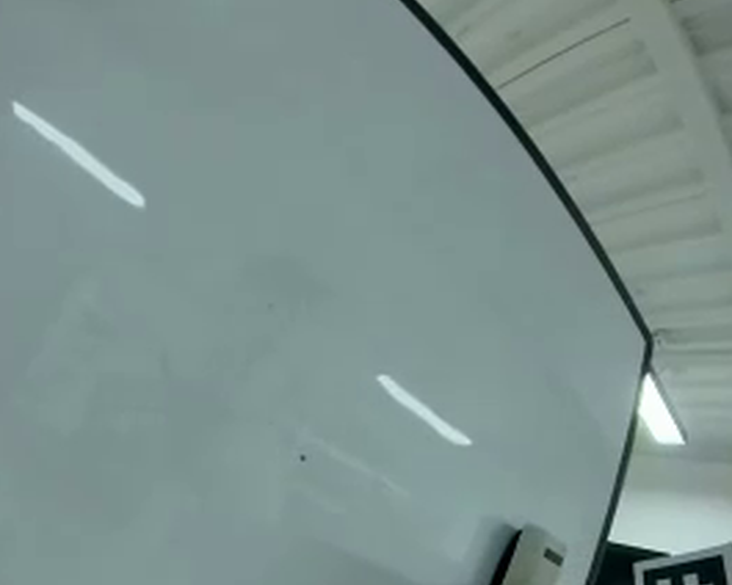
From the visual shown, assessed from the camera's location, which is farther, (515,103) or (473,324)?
(515,103)

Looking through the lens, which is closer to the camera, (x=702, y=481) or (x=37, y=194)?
(x=37, y=194)

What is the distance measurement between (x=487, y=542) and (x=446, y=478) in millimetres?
83

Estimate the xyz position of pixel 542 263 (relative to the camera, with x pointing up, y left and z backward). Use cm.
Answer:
(3.8, -19.4, -45.1)

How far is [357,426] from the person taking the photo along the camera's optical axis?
285mm

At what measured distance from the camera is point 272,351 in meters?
0.27

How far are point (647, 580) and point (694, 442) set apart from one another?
358.0 centimetres

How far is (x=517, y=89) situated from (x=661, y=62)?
0.56 meters

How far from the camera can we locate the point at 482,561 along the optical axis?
31.1 cm

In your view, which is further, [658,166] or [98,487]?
[658,166]

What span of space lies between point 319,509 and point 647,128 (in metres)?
1.81

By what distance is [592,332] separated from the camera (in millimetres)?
483

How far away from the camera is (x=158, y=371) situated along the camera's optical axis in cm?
23.1

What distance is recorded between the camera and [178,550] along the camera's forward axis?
0.20 m

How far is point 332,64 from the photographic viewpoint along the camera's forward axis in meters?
0.36

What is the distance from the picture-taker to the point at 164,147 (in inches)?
10.58

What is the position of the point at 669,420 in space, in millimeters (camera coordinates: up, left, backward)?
(-653, -1759, -1976)

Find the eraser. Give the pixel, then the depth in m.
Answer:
(526,580), 0.279 m
